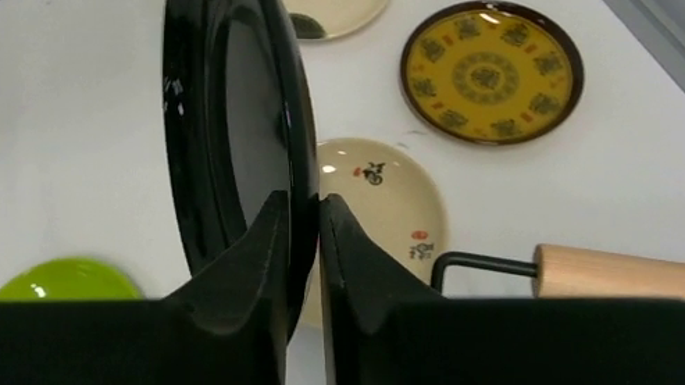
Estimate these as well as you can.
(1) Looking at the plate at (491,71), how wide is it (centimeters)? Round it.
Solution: 15 centimeters
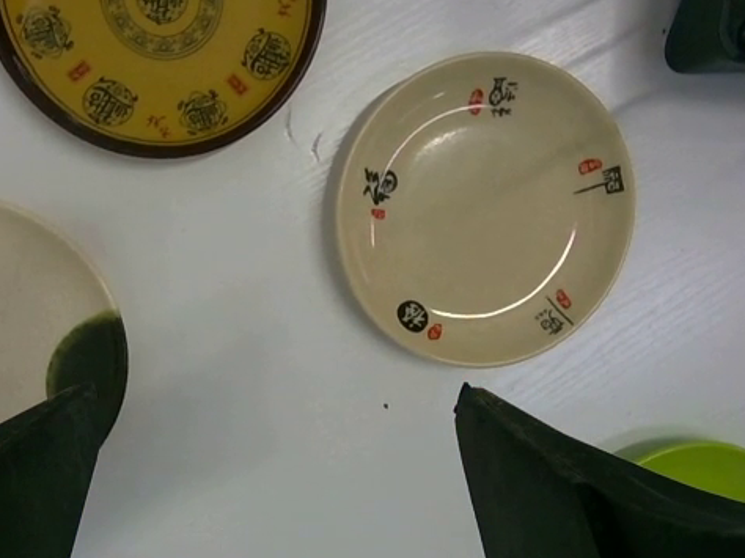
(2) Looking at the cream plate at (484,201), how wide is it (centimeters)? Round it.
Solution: 15 centimeters
